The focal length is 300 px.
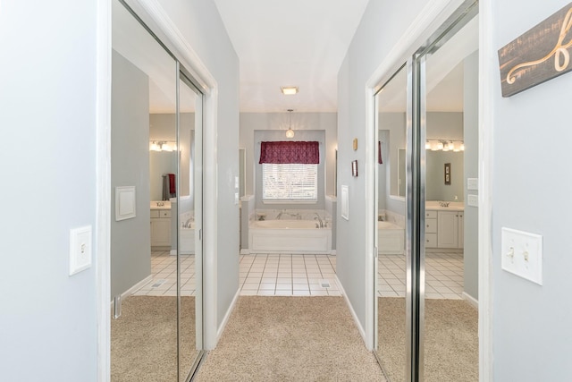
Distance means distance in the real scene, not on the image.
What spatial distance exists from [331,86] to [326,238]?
8.49ft

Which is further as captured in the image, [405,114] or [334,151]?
[334,151]

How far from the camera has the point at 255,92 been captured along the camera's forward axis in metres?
4.77

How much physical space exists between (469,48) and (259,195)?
562cm

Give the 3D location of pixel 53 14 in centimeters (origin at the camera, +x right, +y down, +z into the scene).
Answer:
(-58, -44, 74)

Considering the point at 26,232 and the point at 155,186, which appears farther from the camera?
the point at 155,186

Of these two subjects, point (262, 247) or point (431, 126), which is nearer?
point (431, 126)

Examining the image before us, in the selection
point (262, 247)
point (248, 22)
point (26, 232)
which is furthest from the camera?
point (262, 247)

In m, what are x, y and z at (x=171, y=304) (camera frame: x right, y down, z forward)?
(-0.66, 0.66, 1.72)

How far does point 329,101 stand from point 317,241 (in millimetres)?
2504

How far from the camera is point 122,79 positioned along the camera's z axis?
1.21m

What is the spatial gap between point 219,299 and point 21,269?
1982mm

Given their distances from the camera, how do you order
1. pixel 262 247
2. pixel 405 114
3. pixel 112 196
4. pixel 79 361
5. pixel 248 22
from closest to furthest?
1. pixel 79 361
2. pixel 112 196
3. pixel 405 114
4. pixel 248 22
5. pixel 262 247

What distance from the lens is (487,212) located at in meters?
0.90

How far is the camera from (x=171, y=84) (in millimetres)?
1706

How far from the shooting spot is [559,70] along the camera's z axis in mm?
629

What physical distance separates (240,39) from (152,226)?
7.21ft

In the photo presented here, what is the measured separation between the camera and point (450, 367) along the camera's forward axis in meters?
1.28

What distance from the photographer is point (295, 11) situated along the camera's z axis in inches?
97.8

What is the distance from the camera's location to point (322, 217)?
6312 mm

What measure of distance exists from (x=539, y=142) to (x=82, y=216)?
1.21 metres

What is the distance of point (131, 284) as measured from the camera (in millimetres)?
1299

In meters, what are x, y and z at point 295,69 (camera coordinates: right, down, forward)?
(0.12, -1.53, 3.77)
